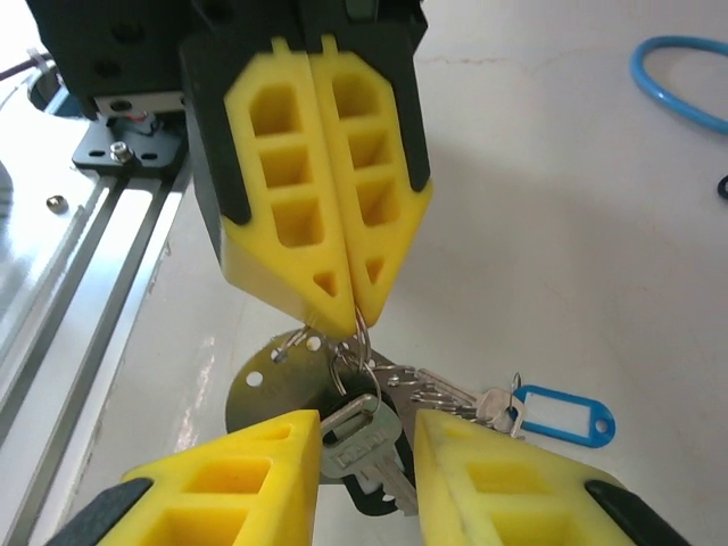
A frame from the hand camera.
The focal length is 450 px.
Q1. Work out how far the gripper fingertips are from the silver key at column 365, row 452. I need it in cm. Roughly is fine. Don't use digits.
A1. Three centimetres

Q2. Work out how far the gripper fingertips are from the blue tag. I need it in cm. Roughly is fine. Don't use digits.
A2. Sixteen centimetres

